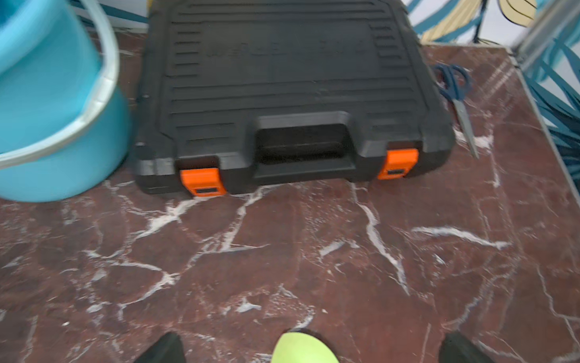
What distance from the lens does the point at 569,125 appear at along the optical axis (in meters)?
0.425

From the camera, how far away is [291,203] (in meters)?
0.344

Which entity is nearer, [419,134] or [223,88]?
[419,134]

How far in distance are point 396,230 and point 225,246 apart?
0.212 meters

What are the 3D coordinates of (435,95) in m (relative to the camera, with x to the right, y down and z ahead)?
(0.181, -0.099, 0.322)

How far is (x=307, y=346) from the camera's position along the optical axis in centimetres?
27.1

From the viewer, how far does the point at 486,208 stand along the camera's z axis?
342 millimetres

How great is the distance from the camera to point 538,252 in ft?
1.038

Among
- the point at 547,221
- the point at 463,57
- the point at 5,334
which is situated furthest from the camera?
the point at 463,57

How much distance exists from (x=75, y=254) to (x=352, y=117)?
0.343 meters

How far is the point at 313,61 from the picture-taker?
0.343 meters

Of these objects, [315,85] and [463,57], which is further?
[463,57]

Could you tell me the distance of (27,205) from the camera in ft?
1.116

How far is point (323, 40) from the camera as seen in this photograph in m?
0.360

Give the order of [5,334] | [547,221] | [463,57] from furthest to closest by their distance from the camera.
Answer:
[463,57] → [547,221] → [5,334]

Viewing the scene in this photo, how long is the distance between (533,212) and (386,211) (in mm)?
208

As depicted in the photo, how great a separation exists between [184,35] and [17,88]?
190mm

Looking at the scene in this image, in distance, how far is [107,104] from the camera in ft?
0.927

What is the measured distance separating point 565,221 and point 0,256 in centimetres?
69.1

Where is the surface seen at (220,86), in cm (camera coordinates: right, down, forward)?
(-7.9, -10.2, 32.3)

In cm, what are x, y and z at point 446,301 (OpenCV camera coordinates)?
(18.3, 13.0, 29.3)

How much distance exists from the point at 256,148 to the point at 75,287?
9.33 inches

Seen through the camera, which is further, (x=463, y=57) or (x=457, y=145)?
(x=463, y=57)
